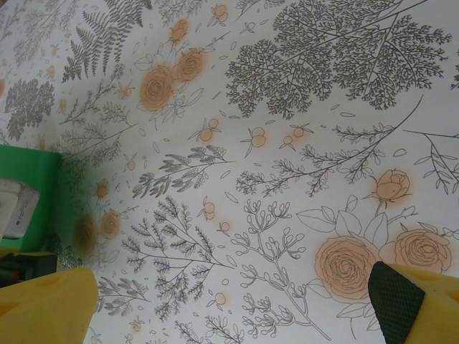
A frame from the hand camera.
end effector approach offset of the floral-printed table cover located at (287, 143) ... 11.8cm
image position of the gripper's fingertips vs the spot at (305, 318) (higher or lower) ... higher
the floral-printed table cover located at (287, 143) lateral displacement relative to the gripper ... right by 3.9cm
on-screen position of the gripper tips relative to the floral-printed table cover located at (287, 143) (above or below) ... below
